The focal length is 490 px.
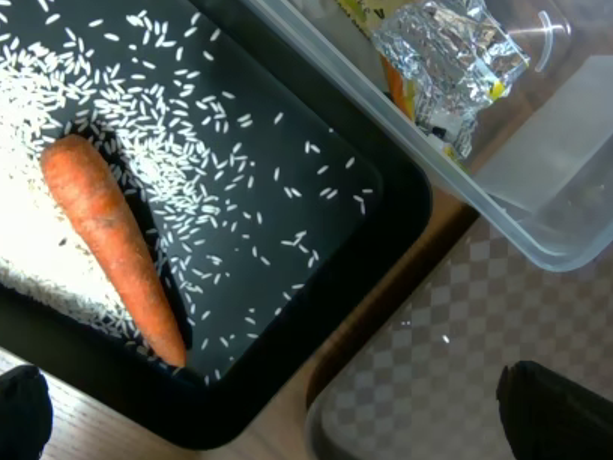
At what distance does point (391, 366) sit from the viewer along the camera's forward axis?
315 millimetres

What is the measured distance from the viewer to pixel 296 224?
270 mm

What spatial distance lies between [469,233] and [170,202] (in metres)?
0.174

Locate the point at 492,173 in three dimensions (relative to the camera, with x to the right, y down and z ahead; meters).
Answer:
(0.099, -0.030, 0.269)

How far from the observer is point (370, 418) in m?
0.325

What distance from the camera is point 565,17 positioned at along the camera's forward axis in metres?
0.261

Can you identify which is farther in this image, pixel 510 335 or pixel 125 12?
pixel 510 335

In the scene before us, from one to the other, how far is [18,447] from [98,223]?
0.148 metres

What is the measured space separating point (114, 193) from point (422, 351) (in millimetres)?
210

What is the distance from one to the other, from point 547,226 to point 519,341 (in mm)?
149

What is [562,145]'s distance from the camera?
240mm

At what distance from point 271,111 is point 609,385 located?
30.8 centimetres

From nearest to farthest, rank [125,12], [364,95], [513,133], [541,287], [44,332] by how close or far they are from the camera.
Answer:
[364,95], [125,12], [44,332], [513,133], [541,287]

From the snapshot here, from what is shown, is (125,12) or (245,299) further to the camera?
(245,299)

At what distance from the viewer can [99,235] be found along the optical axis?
0.222 meters

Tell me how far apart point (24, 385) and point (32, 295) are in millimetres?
186

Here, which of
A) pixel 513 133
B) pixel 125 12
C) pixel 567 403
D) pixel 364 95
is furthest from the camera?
pixel 513 133

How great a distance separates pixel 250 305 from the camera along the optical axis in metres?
0.280

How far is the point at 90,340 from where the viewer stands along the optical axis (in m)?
0.261

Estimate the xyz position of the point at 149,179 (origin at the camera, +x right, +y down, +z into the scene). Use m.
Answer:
(-0.080, -0.026, 0.244)

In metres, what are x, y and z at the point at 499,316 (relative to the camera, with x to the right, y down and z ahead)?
(0.122, 0.055, 0.320)

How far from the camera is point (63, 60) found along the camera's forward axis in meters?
0.217

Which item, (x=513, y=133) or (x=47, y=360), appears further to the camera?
(x=513, y=133)
